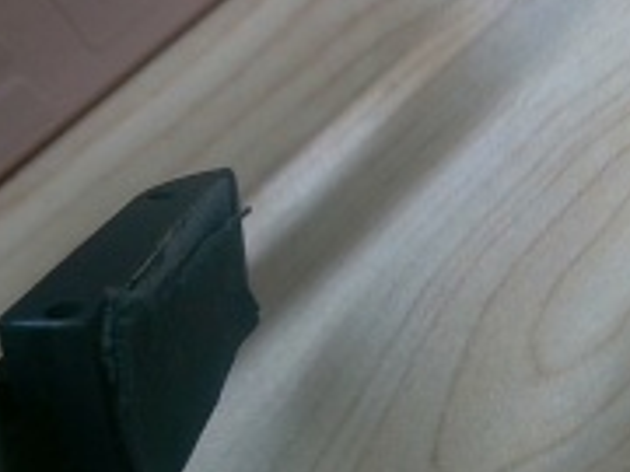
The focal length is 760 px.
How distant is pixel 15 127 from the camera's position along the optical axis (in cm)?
13.1

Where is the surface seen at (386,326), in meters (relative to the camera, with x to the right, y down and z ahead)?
(0.012, 0.014, 0.122)

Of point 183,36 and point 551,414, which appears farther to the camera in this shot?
point 183,36

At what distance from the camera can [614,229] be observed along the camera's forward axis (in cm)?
12.0

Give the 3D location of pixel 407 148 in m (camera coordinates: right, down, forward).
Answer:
(0.016, -0.015, 0.132)

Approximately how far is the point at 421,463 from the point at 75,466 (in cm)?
5.4

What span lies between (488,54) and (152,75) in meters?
0.061

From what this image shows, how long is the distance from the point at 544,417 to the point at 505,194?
0.038m

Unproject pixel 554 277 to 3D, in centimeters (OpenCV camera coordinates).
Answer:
(3.9, 0.7, 11.9)

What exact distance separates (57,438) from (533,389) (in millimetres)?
68

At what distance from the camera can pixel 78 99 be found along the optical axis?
137 mm

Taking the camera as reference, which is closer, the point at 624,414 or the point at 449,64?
the point at 624,414

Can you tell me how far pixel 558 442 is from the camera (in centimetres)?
11.1

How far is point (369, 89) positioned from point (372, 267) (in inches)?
1.32

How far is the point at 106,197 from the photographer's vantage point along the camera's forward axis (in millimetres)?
138

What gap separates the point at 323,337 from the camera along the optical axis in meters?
0.123

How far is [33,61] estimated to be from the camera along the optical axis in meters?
0.123

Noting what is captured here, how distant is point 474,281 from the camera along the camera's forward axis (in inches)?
4.78

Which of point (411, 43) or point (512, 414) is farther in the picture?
point (411, 43)

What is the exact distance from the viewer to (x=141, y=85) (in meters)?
0.145
